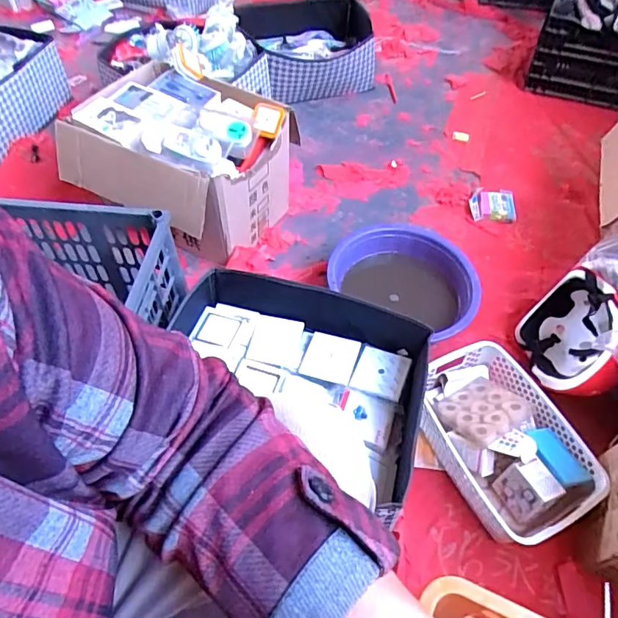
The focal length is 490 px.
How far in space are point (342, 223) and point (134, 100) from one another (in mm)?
553

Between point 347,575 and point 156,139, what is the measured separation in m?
0.884

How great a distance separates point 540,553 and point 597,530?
3.50 inches

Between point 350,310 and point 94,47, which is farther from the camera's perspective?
point 94,47

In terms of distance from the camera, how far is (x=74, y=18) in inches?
82.58

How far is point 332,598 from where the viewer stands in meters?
0.246

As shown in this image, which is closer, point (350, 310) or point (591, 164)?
point (350, 310)

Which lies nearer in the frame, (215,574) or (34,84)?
(215,574)

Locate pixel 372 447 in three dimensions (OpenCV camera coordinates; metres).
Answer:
(0.098, 0.215, 0.769)

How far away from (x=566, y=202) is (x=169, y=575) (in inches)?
49.78

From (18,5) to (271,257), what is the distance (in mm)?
2103

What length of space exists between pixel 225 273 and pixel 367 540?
655mm

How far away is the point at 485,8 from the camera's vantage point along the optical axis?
1958 millimetres

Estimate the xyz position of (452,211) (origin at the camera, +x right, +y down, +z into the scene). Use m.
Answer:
(0.369, -0.252, 1.256)

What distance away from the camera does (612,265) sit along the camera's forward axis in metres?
0.847

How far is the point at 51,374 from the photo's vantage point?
218 mm

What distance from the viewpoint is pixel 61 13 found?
6.942 ft

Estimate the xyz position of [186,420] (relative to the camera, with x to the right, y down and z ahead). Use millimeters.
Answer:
(-73, 66, 291)

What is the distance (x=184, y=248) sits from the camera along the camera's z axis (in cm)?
112.5

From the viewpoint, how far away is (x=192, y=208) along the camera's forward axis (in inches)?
36.69

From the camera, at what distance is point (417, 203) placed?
127.0cm

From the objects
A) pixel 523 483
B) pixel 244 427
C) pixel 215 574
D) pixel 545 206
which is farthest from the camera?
pixel 545 206

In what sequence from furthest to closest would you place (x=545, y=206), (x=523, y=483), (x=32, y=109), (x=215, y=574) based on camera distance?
(x=32, y=109), (x=545, y=206), (x=523, y=483), (x=215, y=574)
